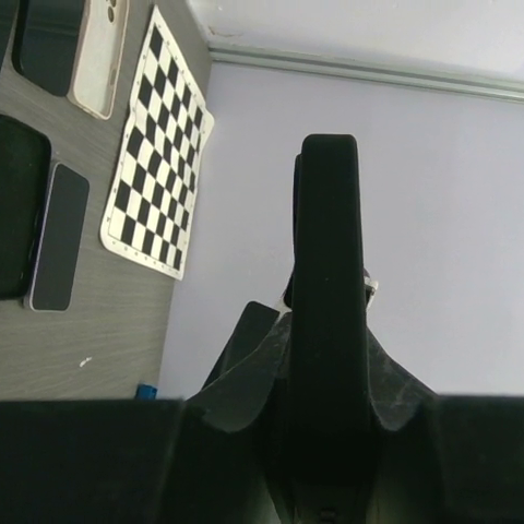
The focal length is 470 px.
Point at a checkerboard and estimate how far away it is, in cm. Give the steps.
Pixel: (169, 122)
Endpoints: (139, 262), (181, 53)
Size in pixels = √((181 - 139)² + (262 - 53)²) = 213 px
Physical size ≈ 33.8 cm
Depth = focal length × physical size / size in pixels = 470 × 33.8 / 213 = 74.6 cm
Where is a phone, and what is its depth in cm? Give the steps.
Pixel: (67, 199)
Endpoints: (45, 310), (74, 172)
Size in pixels = √((74 - 45)² + (310 - 172)²) = 141 px
Physical size ≈ 14.3 cm
Depth = focal length × physical size / size in pixels = 470 × 14.3 / 141 = 47.7 cm
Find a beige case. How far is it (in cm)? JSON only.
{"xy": [92, 92], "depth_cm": 50.5}
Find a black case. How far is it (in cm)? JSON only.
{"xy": [14, 147], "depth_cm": 39.4}
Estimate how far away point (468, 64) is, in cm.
88.7
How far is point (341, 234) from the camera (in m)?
0.098
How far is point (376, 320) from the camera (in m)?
0.906
